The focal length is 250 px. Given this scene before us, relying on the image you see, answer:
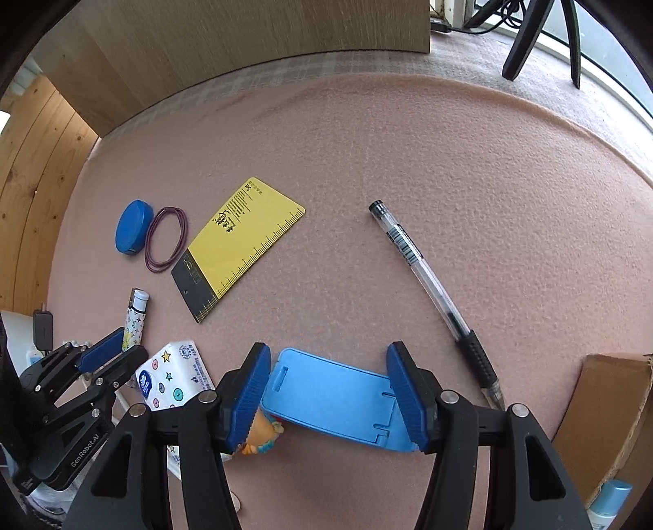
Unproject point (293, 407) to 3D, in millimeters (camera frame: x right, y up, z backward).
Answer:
(-16, -59, -108)

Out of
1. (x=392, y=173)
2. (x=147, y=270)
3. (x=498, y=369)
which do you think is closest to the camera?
(x=498, y=369)

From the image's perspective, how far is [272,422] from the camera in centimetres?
11.6

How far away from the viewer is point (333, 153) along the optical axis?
0.144 m

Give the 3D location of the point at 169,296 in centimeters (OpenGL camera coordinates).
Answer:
(-11.5, -1.0, -15.6)

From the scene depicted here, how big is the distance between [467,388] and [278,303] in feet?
0.367

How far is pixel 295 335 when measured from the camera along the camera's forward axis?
13.2 centimetres

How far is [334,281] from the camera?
0.132m

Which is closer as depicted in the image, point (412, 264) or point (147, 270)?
point (412, 264)

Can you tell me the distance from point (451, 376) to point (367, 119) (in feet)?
0.545

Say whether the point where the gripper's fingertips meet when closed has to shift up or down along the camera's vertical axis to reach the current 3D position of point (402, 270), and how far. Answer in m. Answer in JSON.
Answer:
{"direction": "up", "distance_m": 0.043}

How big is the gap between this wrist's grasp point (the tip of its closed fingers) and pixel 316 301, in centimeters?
2.8

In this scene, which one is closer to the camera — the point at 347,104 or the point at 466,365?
the point at 466,365

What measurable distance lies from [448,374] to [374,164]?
12.5 centimetres

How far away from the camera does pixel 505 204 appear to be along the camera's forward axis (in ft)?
0.380

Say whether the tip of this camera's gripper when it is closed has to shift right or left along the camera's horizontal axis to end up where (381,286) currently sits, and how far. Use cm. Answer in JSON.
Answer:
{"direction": "right", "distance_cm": 2.6}

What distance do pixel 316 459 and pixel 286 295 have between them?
9.7cm

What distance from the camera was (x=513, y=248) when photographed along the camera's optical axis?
0.368 ft

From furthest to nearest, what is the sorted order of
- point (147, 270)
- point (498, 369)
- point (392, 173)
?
point (147, 270), point (392, 173), point (498, 369)

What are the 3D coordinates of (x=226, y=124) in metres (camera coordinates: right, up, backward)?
(-0.088, 0.136, -0.173)

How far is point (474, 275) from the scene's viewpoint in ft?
0.379

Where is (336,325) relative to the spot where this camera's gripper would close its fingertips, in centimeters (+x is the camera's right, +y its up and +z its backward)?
(0.3, 1.5, 0.1)

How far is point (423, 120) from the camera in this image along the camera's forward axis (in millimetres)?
135

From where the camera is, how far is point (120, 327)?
0.525 ft

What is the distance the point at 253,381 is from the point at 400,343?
65 mm

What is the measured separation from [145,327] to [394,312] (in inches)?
7.19

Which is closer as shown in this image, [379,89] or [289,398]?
[289,398]
